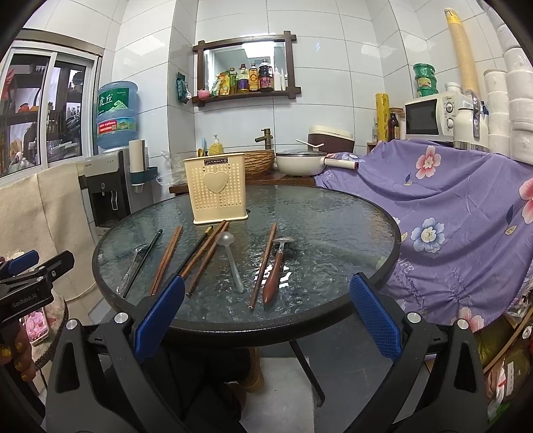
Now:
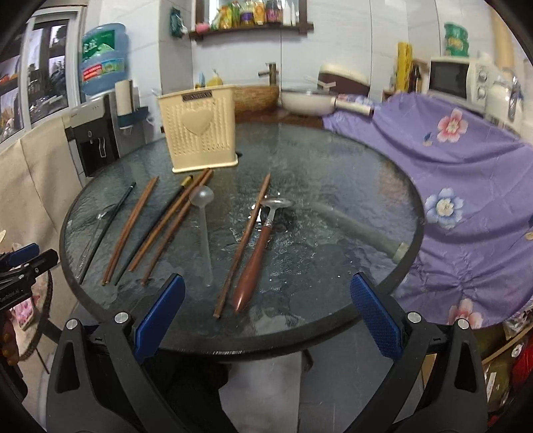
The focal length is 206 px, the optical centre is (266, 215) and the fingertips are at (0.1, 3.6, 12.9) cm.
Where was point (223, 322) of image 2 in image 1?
[255, 311]
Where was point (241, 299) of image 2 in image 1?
[266, 298]
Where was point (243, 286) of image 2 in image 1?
[267, 288]
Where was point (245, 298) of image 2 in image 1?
[270, 297]
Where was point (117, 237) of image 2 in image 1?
[155, 267]
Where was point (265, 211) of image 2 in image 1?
[276, 247]
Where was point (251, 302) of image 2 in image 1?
[274, 301]
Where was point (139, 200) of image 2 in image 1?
[170, 241]
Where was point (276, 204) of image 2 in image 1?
[284, 240]
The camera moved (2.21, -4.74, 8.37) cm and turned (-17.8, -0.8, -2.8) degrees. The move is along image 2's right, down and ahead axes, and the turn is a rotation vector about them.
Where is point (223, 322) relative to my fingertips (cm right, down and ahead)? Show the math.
Same point in image 1: (255, 311)
Lens distortion: large, but it has little effect on this depth
With the camera's turn undone = (255, 311) rotated by (17.8, 0.8, 2.8) degrees = (256, 240)
Shift in y = 240 - 322 = -82 px
Pixels from centre = 240 - 215 = 25 px
Depth = (focal length · move down - pixels from centre · move ahead) / shift = (206 · (-4.74) - 25 · 8.37) / (-82) = (-976.44 - 209.25) / (-82) = -1185.69 / (-82) = 14.5 cm
Right of the camera ≈ -3.4 cm
Down from the camera ≈ 8.6 cm
Offset = (right, down, depth) - fingertips = (-3.4, 8.6, 14.5) - (0.1, 3.6, 12.9) = (-3.5, 5.0, 1.6) cm
Between the fingers? no
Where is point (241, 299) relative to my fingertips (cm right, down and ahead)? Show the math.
Same point in image 1: (266, 298)
Lens distortion: small
With the camera's turn undone = (266, 298) rotated by (17.8, 0.8, 2.8) degrees = (267, 230)
Shift in y = 230 - 299 = -69 px
Pixels from centre = 230 - 215 = 15 px
Depth = (focal length · move down - pixels from centre · move ahead) / shift = (206 · (-4.74) - 15 · 8.37) / (-69) = (-976.44 - 125.55) / (-69) = -1101.99 / (-69) = 16.0 cm
Right of the camera ≈ -2.1 cm
Down from the camera ≈ 7.0 cm
Offset = (right, down, depth) - fingertips = (-2.1, 7.0, 16.0) - (0.1, 3.6, 12.9) = (-2.2, 3.4, 3.1) cm
Between the fingers? no
